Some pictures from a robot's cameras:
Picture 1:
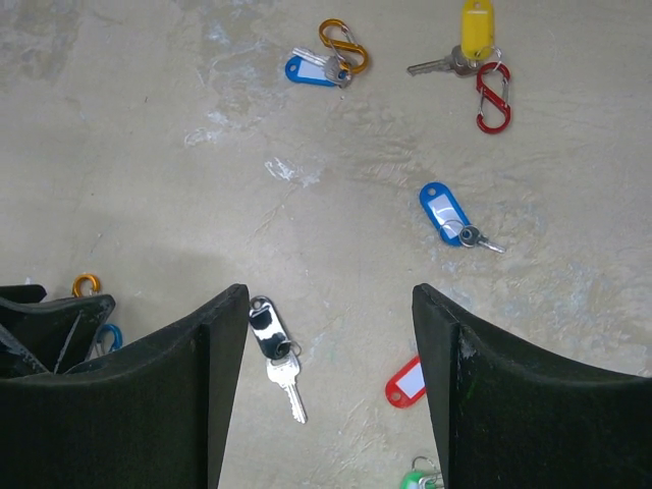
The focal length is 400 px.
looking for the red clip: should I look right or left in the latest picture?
right
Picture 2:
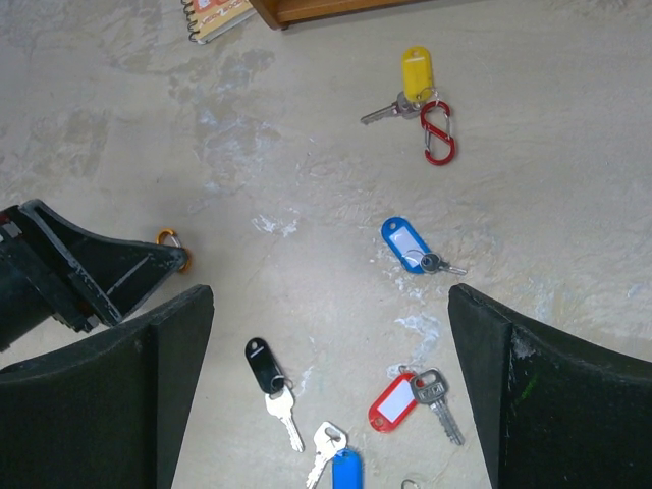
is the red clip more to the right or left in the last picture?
right
